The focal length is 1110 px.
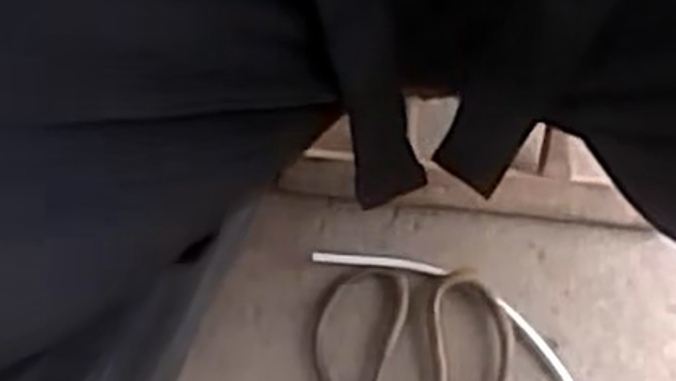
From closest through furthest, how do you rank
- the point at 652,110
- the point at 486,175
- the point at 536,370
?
1. the point at 652,110
2. the point at 486,175
3. the point at 536,370

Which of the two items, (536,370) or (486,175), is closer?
(486,175)

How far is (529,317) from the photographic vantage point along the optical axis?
688 mm

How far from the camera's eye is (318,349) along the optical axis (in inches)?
26.17

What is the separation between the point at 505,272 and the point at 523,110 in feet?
0.86

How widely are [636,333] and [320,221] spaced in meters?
0.20

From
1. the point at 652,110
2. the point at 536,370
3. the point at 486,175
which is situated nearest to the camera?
the point at 652,110

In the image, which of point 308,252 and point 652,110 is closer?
point 652,110

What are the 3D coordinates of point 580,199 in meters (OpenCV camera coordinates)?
(0.147, 0.006, 0.698)

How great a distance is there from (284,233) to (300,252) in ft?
0.05

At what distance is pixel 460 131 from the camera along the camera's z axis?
491mm

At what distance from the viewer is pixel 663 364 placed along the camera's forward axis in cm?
67.1

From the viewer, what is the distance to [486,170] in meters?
0.50

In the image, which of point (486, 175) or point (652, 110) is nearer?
point (652, 110)

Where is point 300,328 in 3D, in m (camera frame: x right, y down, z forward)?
(-0.022, 0.083, 0.671)

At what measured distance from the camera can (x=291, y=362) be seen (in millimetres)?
663

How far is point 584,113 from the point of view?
43.1 cm

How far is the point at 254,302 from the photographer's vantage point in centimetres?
67.7

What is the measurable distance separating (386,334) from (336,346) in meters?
0.03

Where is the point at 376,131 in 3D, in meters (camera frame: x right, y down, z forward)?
(0.016, -0.025, 0.479)

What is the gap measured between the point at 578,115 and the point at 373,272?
0.27 meters

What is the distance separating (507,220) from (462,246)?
0.109 ft

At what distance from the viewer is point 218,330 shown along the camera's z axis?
671 millimetres
